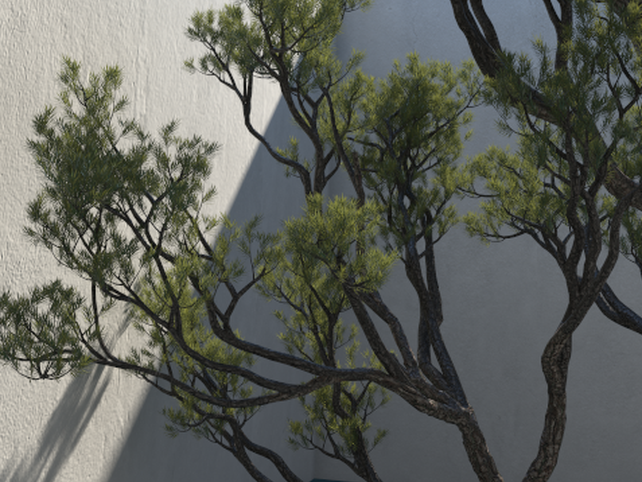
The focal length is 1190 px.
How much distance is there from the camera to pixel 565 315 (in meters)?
2.87

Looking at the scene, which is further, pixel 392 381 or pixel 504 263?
pixel 504 263

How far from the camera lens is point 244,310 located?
492 centimetres

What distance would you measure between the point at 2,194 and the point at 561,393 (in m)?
1.49

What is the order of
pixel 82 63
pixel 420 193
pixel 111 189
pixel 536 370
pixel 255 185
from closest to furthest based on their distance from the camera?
pixel 111 189
pixel 82 63
pixel 420 193
pixel 255 185
pixel 536 370

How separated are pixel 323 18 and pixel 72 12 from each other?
919mm

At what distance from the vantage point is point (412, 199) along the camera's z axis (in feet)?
12.3

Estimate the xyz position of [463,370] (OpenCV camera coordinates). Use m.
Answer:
(0.74, 0.67, 6.17)

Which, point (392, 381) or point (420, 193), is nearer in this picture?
point (392, 381)

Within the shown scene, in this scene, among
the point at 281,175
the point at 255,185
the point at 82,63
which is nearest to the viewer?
the point at 82,63

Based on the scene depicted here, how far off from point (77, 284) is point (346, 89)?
0.93 m

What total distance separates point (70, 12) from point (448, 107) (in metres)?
1.25

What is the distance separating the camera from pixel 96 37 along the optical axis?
3366 mm

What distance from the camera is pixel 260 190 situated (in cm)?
507

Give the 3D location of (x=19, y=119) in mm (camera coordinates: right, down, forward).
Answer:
(-749, -303, 2946)

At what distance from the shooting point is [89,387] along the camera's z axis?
3.44m

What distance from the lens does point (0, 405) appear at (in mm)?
2922

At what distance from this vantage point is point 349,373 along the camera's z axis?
9.60ft

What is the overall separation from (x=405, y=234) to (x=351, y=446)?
0.66 m

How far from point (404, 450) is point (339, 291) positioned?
299 centimetres

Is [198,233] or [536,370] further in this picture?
[536,370]

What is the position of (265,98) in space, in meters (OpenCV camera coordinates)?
(-0.24, -0.61, 5.09)

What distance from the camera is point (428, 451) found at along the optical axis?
6200 millimetres
